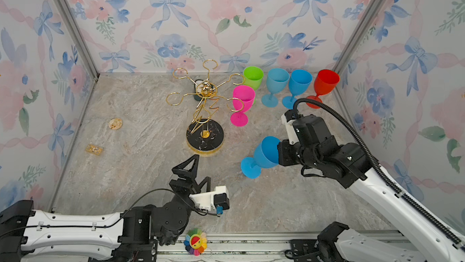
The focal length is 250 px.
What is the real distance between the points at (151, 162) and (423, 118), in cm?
91.3
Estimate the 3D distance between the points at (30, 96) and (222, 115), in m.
0.699
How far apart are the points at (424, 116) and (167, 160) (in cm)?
85.6
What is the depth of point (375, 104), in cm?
99.4
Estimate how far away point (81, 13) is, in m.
1.016
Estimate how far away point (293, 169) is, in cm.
93.2
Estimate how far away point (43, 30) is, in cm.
87.5
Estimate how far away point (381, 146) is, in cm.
93.6
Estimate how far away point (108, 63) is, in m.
1.218
